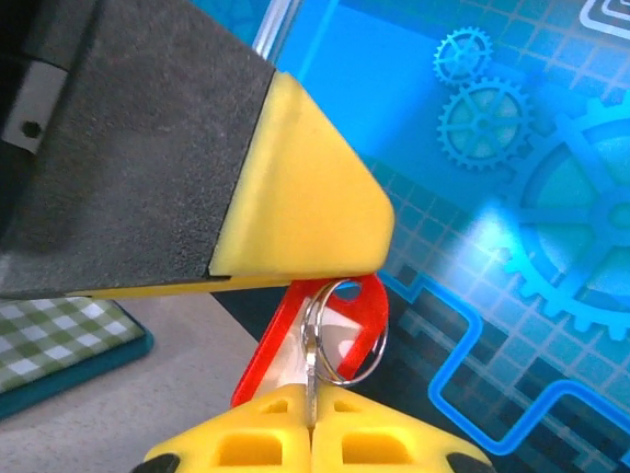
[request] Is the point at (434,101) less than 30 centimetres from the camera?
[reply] no
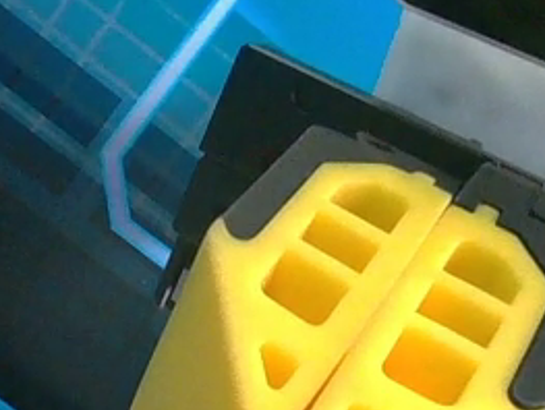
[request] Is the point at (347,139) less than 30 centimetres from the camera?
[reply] yes
